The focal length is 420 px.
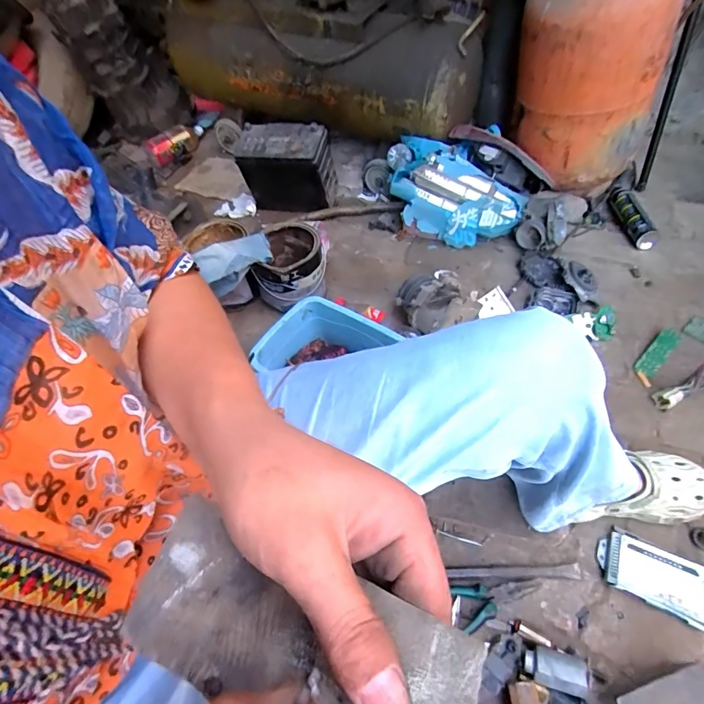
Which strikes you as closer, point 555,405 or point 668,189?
point 555,405

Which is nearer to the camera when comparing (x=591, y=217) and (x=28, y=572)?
(x=28, y=572)

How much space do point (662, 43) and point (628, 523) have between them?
91.0 cm

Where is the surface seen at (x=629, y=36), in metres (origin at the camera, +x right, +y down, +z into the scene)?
(0.535, -0.607, 0.815)

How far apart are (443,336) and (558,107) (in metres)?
0.881

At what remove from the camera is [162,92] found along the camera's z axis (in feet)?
5.011

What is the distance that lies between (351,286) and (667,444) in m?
0.704

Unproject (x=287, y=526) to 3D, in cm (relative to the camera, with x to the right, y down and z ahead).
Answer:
(-2.2, 6.0, 14.6)

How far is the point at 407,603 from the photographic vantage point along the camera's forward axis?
150 mm

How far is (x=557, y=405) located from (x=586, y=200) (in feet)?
3.303

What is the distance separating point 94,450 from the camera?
0.229 metres

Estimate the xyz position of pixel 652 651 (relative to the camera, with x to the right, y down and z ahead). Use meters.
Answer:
(0.408, 0.407, 0.575)

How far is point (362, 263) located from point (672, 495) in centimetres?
78.7

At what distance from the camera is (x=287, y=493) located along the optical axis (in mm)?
153

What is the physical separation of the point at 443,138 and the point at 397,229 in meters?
0.251

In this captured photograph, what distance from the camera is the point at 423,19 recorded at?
104.1cm

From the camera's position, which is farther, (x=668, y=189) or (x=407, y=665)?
(x=668, y=189)

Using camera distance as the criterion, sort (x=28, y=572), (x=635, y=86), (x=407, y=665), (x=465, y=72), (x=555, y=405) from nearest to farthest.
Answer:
(x=407, y=665), (x=28, y=572), (x=555, y=405), (x=635, y=86), (x=465, y=72)

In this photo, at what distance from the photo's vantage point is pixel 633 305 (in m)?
0.909

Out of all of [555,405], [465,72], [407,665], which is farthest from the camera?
[465,72]

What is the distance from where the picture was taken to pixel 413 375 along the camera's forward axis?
0.370 meters

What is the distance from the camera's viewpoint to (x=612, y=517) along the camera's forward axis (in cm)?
67.0

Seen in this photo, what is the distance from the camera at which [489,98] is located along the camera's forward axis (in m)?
1.203
